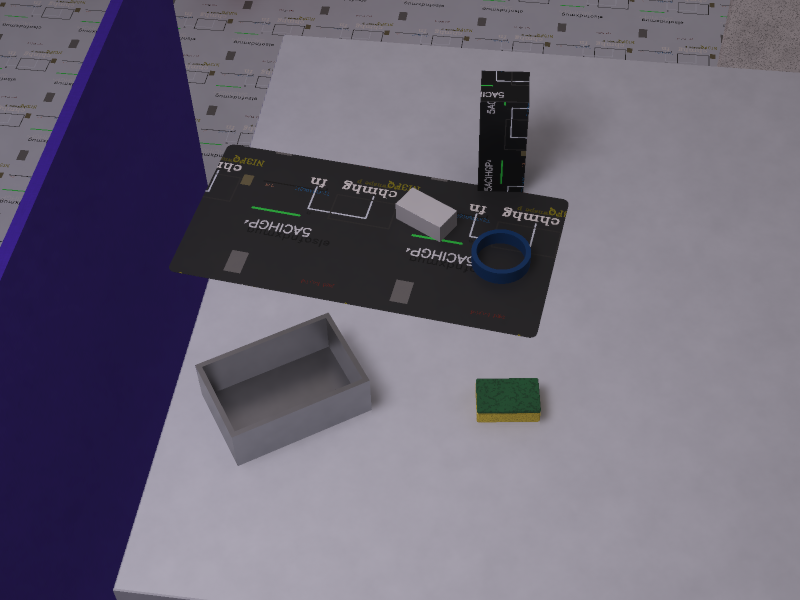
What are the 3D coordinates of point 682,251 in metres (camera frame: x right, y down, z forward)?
(0.439, -0.075, 2.072)

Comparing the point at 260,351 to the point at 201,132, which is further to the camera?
the point at 201,132

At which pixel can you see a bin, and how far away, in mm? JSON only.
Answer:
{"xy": [284, 388], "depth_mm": 1917}

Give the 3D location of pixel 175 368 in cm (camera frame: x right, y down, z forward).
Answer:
(-45.0, 13.7, 267.3)

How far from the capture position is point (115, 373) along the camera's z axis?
229.6cm

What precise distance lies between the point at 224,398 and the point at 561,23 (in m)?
1.951

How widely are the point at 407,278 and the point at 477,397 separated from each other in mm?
266

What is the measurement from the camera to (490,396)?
73.57 inches

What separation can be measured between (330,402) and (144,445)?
0.789 metres

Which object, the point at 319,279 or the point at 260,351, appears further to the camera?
the point at 319,279

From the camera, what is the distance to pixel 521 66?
235.9cm

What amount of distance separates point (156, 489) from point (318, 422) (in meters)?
0.238

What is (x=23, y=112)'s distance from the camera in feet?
10.969

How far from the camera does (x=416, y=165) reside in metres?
2.206

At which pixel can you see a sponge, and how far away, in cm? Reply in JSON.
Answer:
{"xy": [508, 400], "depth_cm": 186.3}

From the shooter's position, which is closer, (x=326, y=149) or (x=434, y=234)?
(x=434, y=234)

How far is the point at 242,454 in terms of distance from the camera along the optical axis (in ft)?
5.982

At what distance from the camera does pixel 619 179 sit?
2175 mm

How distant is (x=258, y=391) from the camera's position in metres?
1.915
